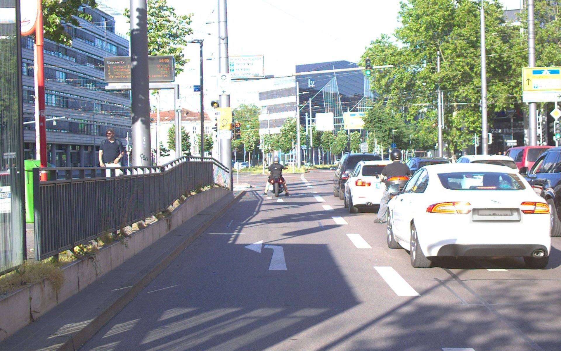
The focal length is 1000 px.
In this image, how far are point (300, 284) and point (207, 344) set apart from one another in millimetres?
3906

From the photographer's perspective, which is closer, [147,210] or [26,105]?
[26,105]

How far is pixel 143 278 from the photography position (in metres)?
11.8

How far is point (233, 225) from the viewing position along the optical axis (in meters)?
22.9

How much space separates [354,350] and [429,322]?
5.36 ft

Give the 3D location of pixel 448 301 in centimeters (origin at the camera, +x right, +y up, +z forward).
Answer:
(184, -139, 1082)

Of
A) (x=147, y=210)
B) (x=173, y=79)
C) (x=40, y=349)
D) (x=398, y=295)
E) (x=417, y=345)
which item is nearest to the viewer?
(x=40, y=349)

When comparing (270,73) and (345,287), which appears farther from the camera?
(270,73)

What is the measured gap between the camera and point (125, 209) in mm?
13840

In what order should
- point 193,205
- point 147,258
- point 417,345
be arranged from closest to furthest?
1. point 417,345
2. point 147,258
3. point 193,205

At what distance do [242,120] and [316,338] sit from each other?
1233 inches

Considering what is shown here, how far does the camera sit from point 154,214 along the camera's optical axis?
1673 cm

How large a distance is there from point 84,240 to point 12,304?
342cm

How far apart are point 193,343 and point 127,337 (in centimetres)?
67

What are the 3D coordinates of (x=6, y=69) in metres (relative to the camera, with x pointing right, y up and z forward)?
(-2.36, 0.88, 8.66)

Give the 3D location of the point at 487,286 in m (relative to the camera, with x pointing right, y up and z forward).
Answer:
(2.54, -1.38, 12.17)

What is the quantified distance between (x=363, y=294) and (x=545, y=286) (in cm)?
254

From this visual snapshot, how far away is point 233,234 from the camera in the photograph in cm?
2006

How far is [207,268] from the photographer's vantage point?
14.0m

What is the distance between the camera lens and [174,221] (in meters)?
18.3

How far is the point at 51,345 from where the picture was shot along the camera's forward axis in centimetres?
750

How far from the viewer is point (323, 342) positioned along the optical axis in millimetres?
8453

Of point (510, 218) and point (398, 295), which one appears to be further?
point (510, 218)
